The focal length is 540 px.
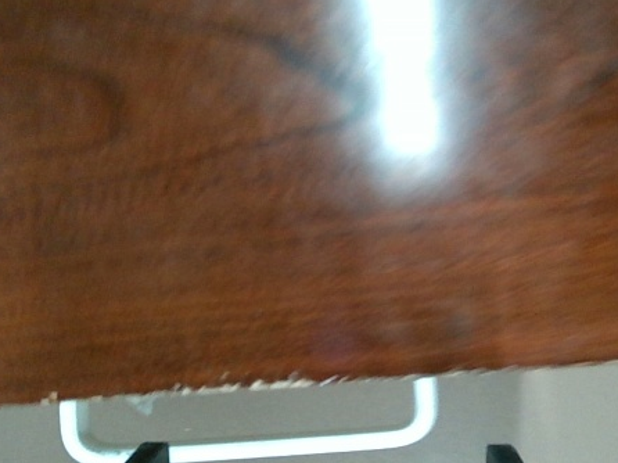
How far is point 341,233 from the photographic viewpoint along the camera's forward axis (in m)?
0.192

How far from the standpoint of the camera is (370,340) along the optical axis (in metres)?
0.187

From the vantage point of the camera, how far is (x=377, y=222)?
0.192 m

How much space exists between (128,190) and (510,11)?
0.156 m

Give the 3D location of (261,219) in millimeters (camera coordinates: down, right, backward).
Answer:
(-4, -17, -194)

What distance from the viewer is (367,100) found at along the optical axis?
199 millimetres

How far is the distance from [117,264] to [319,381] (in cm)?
8.3

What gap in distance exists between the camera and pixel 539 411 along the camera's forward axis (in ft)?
1.217

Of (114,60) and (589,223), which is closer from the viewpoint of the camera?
(589,223)

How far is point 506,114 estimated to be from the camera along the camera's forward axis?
7.67 inches

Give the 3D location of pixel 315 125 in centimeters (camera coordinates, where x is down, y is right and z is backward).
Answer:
(-3.8, 0.3, -19.8)

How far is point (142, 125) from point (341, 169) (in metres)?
0.074

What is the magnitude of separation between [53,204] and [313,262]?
94 mm

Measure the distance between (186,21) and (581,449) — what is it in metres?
0.371

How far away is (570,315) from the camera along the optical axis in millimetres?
183

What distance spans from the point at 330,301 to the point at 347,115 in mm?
68

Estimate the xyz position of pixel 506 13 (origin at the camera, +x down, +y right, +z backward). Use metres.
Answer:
(-0.082, 0.075, -0.202)

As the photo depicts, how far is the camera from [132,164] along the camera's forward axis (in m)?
0.200

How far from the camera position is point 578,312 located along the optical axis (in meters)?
0.183
